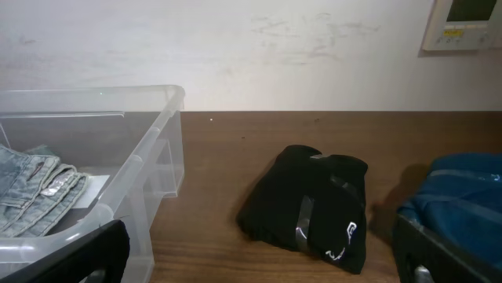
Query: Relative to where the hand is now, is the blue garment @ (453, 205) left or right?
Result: Confirmed: right.
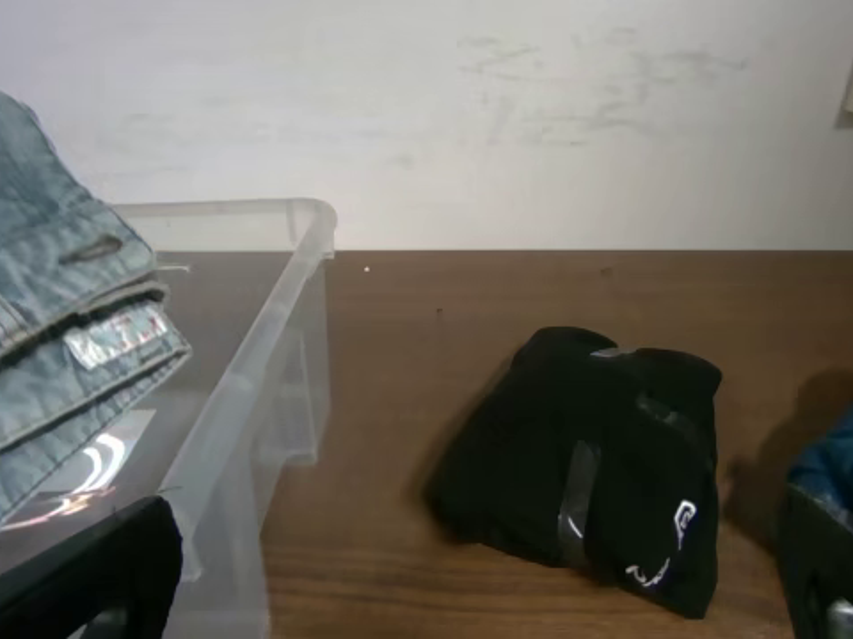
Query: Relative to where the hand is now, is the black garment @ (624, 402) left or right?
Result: Confirmed: right.
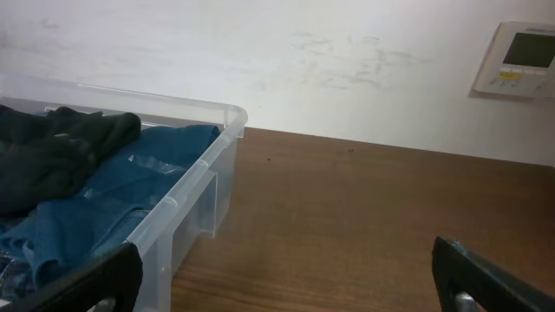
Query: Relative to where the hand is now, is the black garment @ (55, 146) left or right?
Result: Confirmed: left.
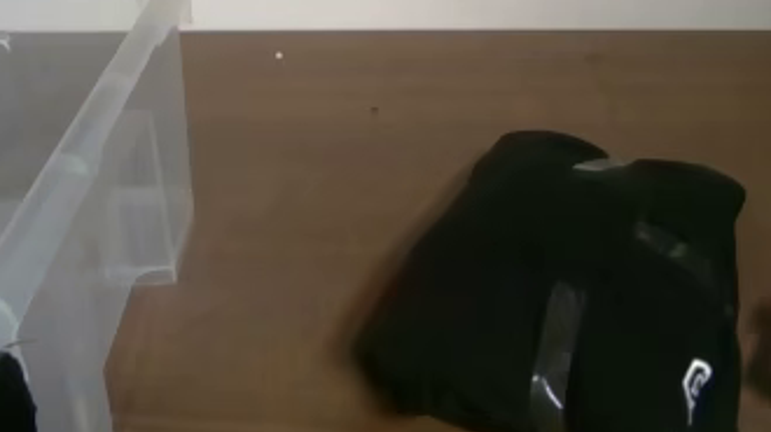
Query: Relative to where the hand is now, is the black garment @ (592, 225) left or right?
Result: Confirmed: right.
